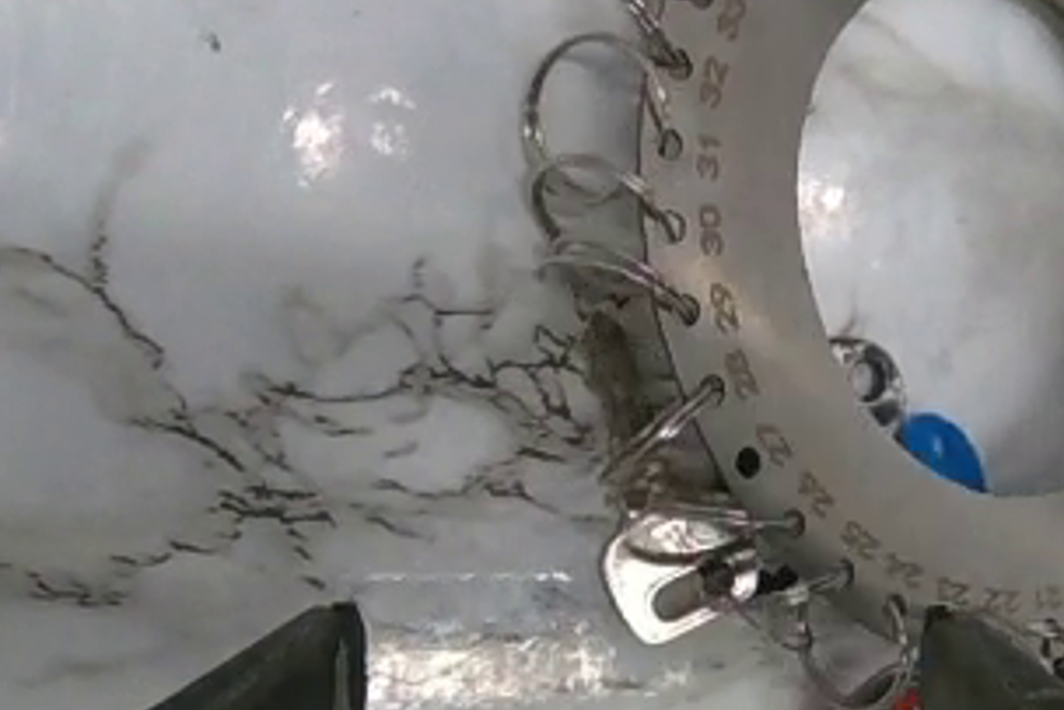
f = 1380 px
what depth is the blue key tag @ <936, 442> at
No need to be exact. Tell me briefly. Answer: The depth is 23cm.
